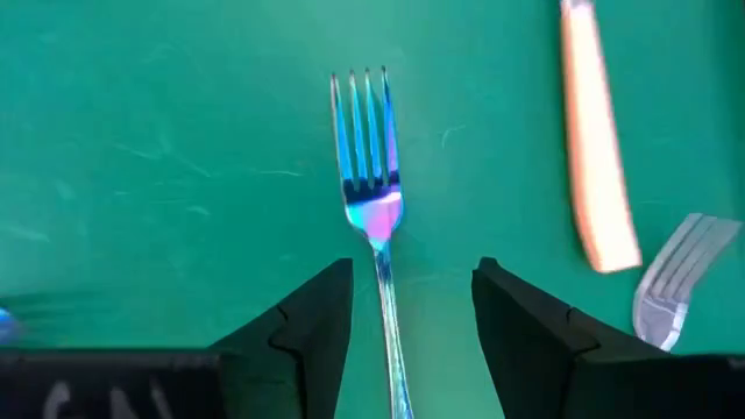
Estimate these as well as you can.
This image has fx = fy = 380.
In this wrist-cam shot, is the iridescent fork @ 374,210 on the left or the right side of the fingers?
Left.
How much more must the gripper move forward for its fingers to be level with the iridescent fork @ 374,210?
0.053 meters.
